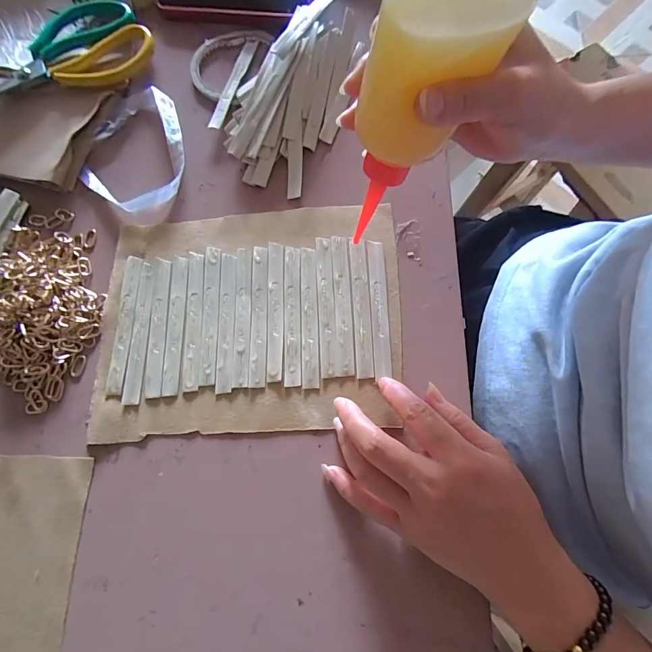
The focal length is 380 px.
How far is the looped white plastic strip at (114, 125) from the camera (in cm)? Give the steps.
Edge pixels: (171, 99), (96, 194)
True size ≈ 11.1 cm
Apparent size = √((171 − 96)² + (194 − 99)²) = 121 px
Depth = focal length × true size ÷ apparent size = 380 × 11.1 ÷ 121 = 34.9 cm
